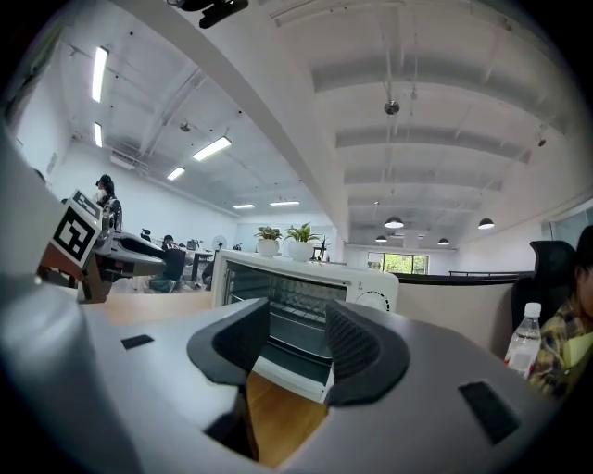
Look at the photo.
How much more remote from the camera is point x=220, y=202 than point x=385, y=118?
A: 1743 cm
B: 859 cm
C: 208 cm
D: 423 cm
D: 423 cm
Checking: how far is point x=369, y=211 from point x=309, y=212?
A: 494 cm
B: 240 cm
B: 240 cm
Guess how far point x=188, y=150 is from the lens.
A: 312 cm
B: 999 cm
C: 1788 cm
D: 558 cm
A: 312 cm
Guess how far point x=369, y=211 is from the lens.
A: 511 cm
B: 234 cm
A: 511 cm
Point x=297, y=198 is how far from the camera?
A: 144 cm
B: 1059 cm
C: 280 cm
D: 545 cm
D: 545 cm
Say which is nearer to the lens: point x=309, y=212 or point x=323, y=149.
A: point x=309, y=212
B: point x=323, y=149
B: point x=323, y=149
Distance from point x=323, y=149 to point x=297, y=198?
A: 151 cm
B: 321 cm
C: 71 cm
B: 321 cm
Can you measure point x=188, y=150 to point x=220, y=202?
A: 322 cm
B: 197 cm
A: 322 cm
